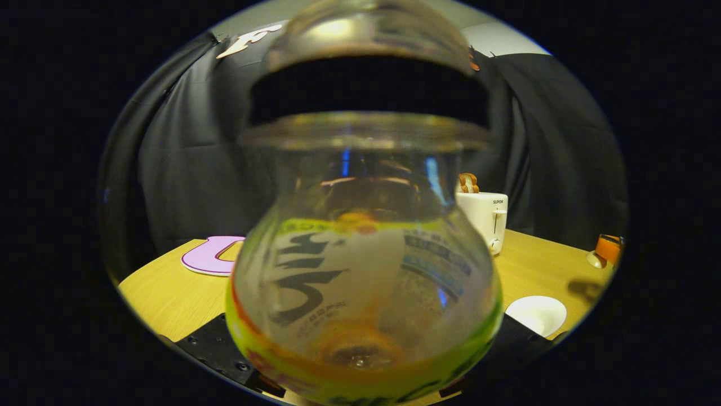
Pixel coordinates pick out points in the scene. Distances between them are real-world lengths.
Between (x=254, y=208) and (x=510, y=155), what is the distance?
1.103m

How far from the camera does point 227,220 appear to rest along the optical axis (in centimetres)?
51.6

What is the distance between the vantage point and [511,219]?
0.677 meters

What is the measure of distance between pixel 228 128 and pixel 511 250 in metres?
1.013

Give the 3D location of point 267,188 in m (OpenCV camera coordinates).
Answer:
(-0.312, -0.067, 0.528)

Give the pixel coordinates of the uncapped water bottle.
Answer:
[360, 270]

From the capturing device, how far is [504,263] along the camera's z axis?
1.025 feet

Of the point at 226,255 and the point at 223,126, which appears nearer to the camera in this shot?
the point at 226,255

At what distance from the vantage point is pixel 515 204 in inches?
25.99

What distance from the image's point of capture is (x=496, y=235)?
1.125ft

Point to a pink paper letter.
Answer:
(211,256)

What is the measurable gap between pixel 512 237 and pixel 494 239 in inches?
10.29

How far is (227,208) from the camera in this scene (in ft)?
1.673

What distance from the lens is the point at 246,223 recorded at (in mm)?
537

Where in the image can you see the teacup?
(534, 314)

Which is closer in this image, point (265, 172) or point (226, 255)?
point (226, 255)

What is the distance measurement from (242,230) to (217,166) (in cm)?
28.3

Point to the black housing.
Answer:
(217, 347)

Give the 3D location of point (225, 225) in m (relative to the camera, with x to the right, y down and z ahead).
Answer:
(-0.505, 0.081, 0.518)

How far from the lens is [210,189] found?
478 millimetres
